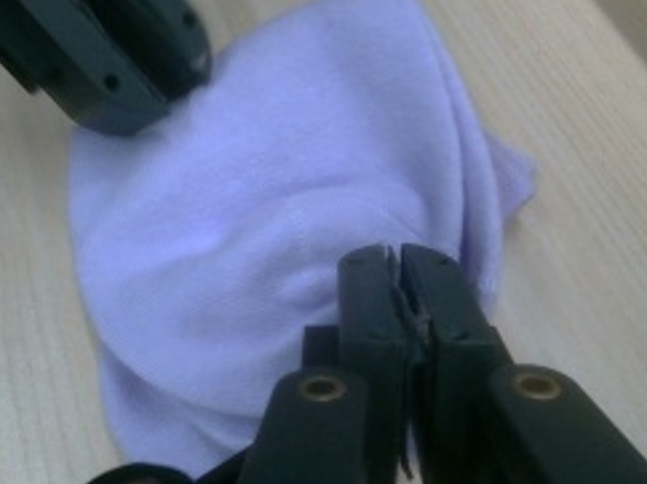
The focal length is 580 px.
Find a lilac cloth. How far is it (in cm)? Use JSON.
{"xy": [324, 153], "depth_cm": 10.3}
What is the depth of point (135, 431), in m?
0.104
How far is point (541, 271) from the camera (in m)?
0.130
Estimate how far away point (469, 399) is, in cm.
6.9
